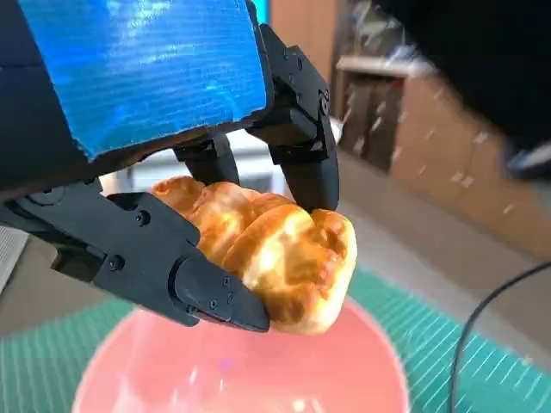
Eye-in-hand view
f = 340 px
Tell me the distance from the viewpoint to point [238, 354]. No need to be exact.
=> roughly 29 cm
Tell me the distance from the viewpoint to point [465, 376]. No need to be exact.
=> roughly 31 cm
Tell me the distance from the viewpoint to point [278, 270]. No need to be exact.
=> roughly 14 cm
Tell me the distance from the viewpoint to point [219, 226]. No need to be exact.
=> roughly 14 cm
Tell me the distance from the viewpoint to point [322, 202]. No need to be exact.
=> roughly 16 cm
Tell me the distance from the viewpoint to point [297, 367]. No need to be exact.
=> roughly 28 cm
